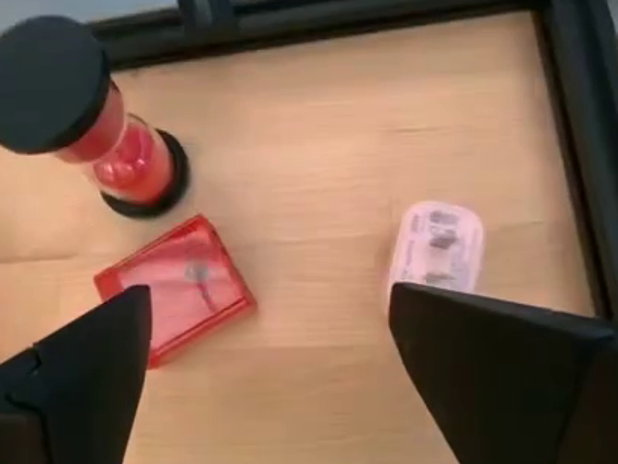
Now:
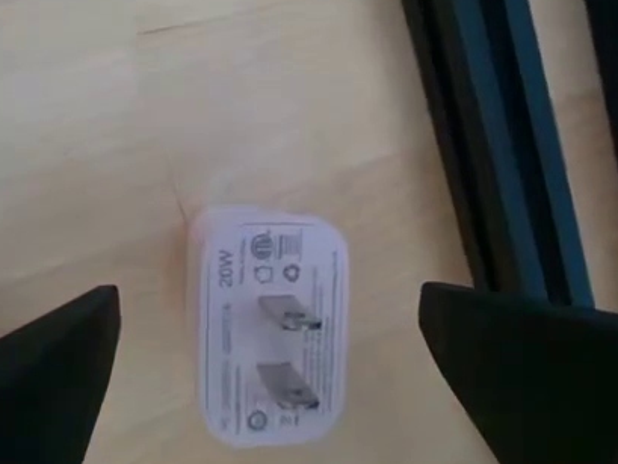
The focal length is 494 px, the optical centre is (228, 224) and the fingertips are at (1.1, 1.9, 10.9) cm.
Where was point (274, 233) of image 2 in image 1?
[443, 211]
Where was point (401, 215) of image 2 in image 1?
[542, 263]
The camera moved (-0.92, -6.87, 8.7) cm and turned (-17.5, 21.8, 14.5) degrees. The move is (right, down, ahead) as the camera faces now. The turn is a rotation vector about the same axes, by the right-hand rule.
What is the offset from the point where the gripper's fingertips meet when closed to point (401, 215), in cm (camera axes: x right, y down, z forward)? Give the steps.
Match in image 1: (542, 263)
Lens distortion: small
Without the rotation = (542, 263) rotated by (17.5, -21.8, -14.5) degrees = (310, 65)
Shift in y = 65 - 215 = -150 px
Pixels from centre = 65 - 224 = -159 px
Depth = (focal length * move down - pixels from centre * move ahead) / shift = (494 * (-6.87) - (-159) * 8.7) / (-150) = (-3393.78 - (-1383.3)) / (-150) = -2010.48 / (-150) = 13.4 cm
Right of the camera = (x - centre x) * depth / focal length = (401 - 228) * 13.4 / 494 = 4.7 cm
Down from the camera = (y - centre y) * depth / focal length = (215 - 224) * 13.4 / 494 = -0.2 cm
From the fingertips = (right, down, depth) - fingertips = (4.7, -0.2, 13.4) - (1.1, 1.9, 10.9) = (3.6, -2.1, 2.5) cm
Between the fingers? no
